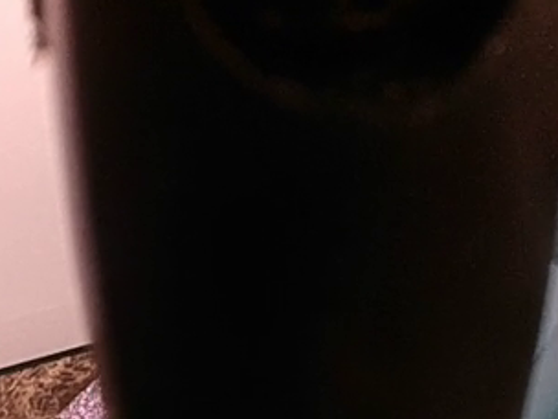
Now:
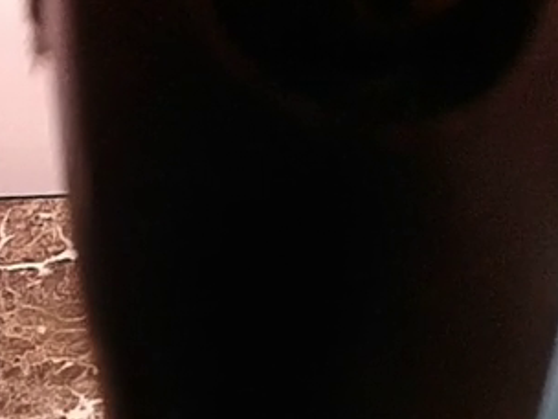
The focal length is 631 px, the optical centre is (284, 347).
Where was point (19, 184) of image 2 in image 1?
out of view
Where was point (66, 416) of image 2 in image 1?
out of view
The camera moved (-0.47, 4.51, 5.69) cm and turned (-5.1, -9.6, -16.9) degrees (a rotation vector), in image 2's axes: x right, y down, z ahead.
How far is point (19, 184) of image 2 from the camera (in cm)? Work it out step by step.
In image 1: out of view, so can't triangulate
Depth ≈ 55.3 cm
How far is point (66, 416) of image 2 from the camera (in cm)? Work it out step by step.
In image 1: out of view, so can't triangulate
Depth ≈ 36.8 cm
